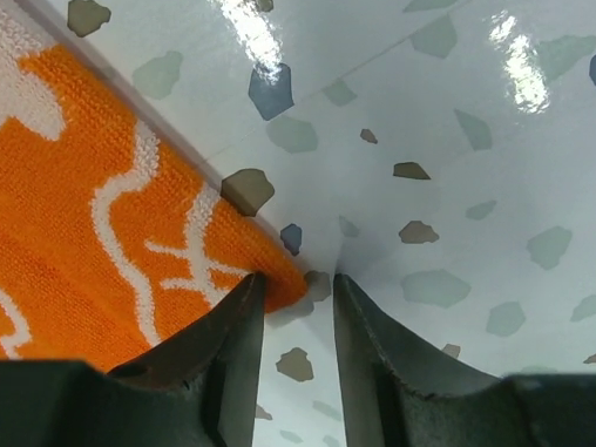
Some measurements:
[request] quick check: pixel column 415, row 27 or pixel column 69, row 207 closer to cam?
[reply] pixel column 415, row 27
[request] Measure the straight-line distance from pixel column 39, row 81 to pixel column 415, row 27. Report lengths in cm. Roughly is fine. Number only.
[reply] 9
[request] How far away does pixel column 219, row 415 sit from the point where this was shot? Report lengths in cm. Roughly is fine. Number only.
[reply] 7
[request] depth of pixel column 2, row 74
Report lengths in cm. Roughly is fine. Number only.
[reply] 12
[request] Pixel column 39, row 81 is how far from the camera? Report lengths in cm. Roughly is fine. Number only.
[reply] 12
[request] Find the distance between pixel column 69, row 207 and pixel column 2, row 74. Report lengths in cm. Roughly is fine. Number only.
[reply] 4
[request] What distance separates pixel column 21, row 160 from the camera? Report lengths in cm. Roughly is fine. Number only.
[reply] 13
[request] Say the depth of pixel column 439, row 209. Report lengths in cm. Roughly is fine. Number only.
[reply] 13
